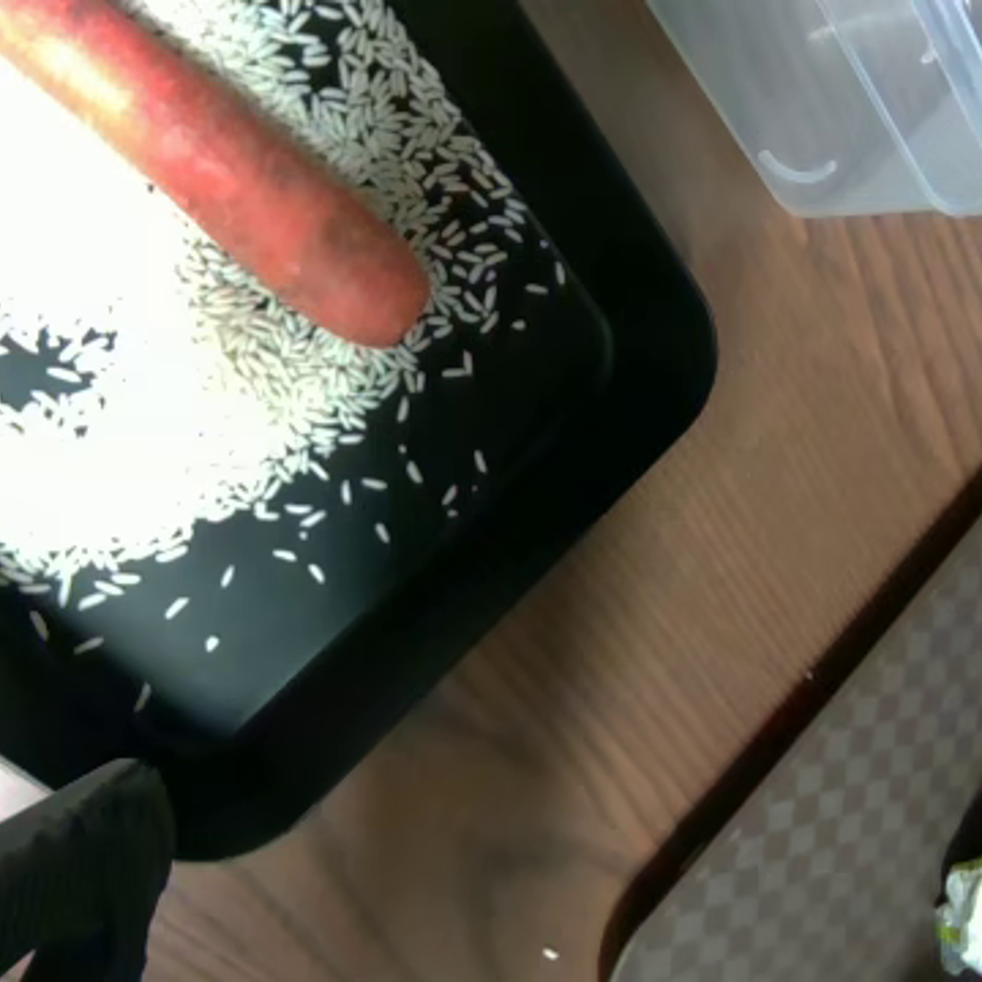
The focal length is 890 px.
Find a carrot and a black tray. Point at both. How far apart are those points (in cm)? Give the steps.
Carrot: at (265, 200), depth ≈ 18.8 cm
Black tray: at (252, 732), depth ≈ 23.1 cm
Difference in the image plane ≈ 12.7 cm
Depth difference = 23.1 − 18.8 = 4.3 cm
Total distance = √(difference in the image plane² + depth difference²) = √(12.7² + 4.3²) = 13.4 cm
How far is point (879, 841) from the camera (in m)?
0.36
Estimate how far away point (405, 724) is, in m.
0.26
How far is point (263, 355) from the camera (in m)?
0.22
